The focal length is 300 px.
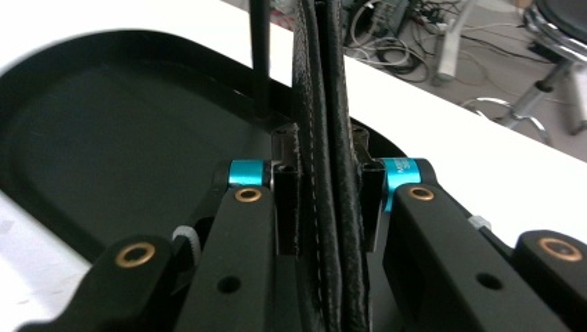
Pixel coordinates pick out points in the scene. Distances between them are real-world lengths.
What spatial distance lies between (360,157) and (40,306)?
169mm

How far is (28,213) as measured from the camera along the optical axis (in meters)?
0.171

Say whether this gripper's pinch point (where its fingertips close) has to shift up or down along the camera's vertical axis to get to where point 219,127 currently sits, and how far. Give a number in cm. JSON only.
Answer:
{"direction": "up", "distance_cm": 3.4}

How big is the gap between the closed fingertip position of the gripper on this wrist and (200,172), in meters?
0.109

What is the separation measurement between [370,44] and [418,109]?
131.3 centimetres

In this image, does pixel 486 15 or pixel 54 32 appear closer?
pixel 54 32

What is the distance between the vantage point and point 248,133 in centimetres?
21.8

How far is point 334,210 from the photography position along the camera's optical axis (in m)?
0.073

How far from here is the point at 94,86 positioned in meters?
0.232

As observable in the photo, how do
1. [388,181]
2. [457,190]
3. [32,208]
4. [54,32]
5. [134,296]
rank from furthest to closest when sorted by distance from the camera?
[54,32] → [457,190] → [32,208] → [388,181] → [134,296]

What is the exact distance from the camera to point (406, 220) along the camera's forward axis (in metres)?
0.071

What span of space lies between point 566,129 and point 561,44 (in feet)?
2.677

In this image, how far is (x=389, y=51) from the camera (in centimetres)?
142.3

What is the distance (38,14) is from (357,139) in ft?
1.145

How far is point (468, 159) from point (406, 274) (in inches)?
7.57

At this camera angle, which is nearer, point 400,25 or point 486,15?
point 400,25

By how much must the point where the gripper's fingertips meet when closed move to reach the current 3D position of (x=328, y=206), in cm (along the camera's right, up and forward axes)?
(0.0, -0.3, -4.0)

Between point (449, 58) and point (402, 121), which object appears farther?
point (449, 58)

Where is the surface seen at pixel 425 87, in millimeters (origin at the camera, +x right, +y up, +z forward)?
(574, 337, 1297)

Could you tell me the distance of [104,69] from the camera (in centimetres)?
24.2

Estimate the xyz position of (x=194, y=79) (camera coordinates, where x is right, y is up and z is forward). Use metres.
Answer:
(-0.080, 0.070, 0.245)

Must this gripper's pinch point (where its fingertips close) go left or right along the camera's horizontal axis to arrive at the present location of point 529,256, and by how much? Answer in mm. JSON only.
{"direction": "right", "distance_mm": 39}

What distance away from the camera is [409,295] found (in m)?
0.070

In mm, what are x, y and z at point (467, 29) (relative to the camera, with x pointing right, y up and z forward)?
(950, 742, 1628)

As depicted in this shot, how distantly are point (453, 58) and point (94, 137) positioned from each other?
4.934 ft

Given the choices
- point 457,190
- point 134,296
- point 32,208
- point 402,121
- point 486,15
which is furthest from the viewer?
point 486,15

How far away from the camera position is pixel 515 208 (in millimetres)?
206
